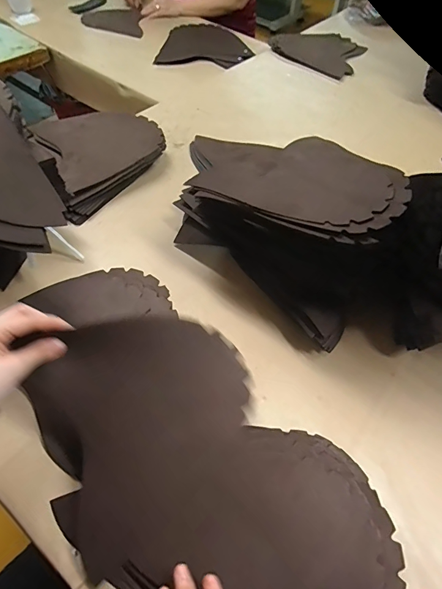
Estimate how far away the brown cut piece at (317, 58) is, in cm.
109.3
